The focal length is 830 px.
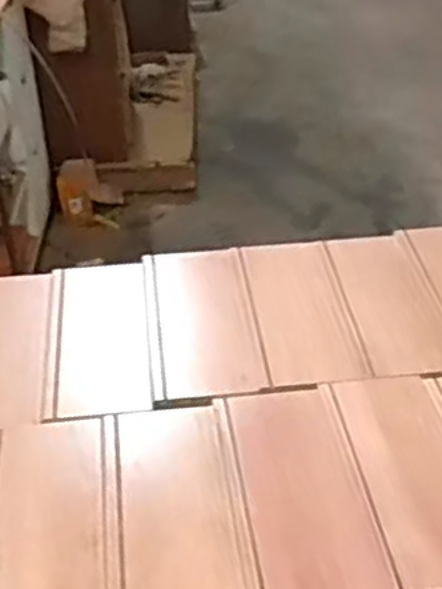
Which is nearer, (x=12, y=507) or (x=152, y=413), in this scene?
(x=12, y=507)

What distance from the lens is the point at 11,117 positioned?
89.66 inches

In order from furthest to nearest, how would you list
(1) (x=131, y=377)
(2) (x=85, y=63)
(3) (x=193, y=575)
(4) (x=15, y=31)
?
(2) (x=85, y=63)
(4) (x=15, y=31)
(1) (x=131, y=377)
(3) (x=193, y=575)

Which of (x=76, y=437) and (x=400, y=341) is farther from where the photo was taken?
(x=400, y=341)

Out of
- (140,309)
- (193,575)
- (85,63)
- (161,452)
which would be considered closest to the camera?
(193,575)

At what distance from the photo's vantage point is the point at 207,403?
95.1cm

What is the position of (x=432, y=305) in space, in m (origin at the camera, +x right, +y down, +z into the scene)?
(0.278, 0.015, 1.088)

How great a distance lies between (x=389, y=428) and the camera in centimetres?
91.8

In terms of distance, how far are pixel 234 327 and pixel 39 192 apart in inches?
67.65

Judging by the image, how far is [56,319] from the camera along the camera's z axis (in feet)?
3.513

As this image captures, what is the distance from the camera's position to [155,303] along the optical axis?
3.594 ft

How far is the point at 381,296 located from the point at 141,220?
1.806 m

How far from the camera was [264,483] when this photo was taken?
0.844 meters

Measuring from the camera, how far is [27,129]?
8.003ft

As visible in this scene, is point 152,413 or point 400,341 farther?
point 400,341

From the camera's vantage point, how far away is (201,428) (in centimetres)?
91.0

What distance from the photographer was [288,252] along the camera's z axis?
119.3cm

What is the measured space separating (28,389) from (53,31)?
1.752 meters

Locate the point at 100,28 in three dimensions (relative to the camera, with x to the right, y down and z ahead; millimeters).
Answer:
(-375, -824, 2636)

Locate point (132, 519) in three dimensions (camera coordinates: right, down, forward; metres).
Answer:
(-0.088, 0.222, 0.805)

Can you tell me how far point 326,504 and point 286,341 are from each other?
0.261 m

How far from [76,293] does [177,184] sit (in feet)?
6.048

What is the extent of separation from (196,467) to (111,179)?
2.027m
